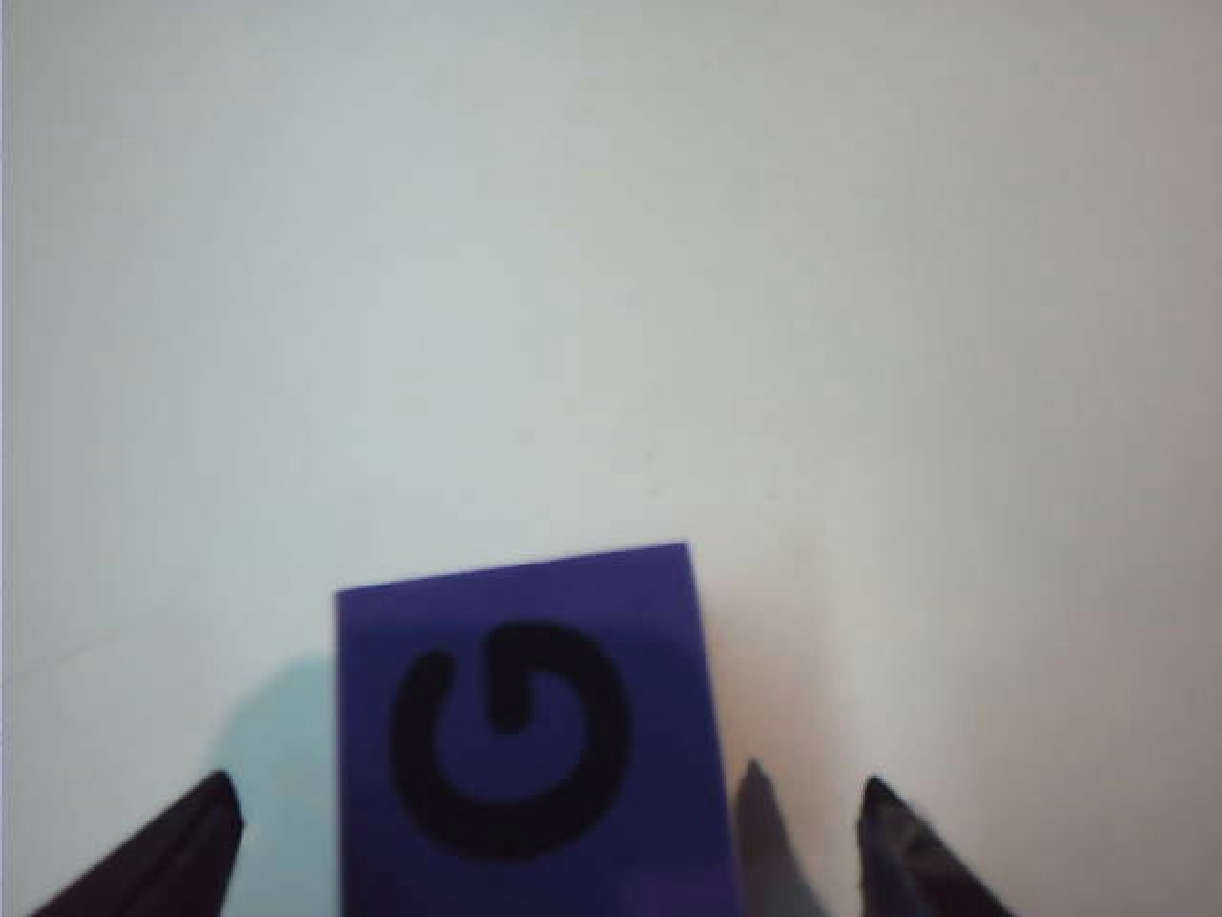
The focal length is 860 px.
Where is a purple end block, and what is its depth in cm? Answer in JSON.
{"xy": [531, 763], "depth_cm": 11.2}
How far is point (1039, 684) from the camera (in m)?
0.161
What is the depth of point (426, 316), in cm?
18.8
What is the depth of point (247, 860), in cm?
15.7
